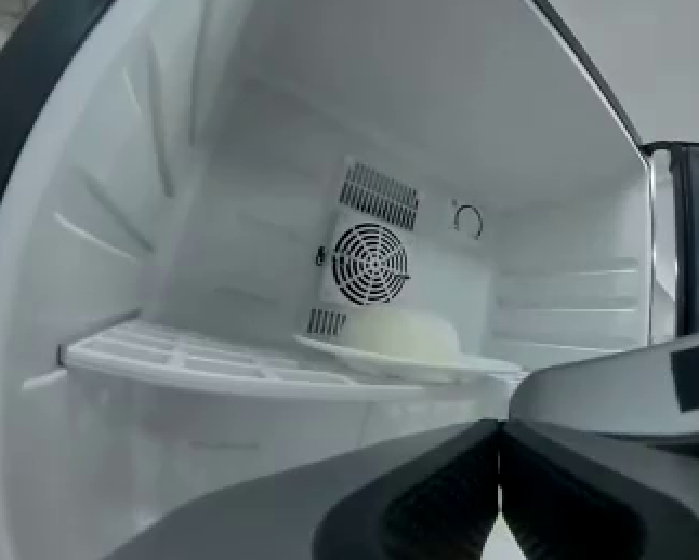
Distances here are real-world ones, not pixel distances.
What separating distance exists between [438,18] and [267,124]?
17.2cm

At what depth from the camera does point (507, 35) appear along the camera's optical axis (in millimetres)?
170

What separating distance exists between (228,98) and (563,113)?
28.3cm

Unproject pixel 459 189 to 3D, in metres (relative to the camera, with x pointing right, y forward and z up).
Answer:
(0.128, 0.373, 0.112)

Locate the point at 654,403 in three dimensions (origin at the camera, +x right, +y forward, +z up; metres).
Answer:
(0.074, 0.057, -0.035)

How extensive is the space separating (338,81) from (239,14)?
0.383 feet

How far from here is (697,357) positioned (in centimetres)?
5.0

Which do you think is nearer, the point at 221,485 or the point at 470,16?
the point at 470,16

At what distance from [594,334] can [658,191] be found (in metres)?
0.167

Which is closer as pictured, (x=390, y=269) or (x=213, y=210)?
(x=213, y=210)

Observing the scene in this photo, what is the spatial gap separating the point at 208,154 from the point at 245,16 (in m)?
0.115

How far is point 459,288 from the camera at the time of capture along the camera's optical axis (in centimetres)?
37.7

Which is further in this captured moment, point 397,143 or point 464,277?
point 464,277

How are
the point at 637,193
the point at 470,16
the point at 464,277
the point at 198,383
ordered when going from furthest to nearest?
the point at 464,277, the point at 637,193, the point at 470,16, the point at 198,383

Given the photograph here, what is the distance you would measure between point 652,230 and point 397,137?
0.912 ft

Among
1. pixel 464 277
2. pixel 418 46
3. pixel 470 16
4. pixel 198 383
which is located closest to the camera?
pixel 198 383

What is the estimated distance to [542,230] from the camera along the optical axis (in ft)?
1.097

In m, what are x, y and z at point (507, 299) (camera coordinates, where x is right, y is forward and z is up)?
(0.186, 0.362, -0.026)

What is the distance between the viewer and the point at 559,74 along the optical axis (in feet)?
0.594

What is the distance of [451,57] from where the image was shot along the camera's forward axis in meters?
0.205

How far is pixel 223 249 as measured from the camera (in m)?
0.277

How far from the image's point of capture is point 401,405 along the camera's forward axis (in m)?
0.341

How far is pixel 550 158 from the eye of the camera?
0.273 m
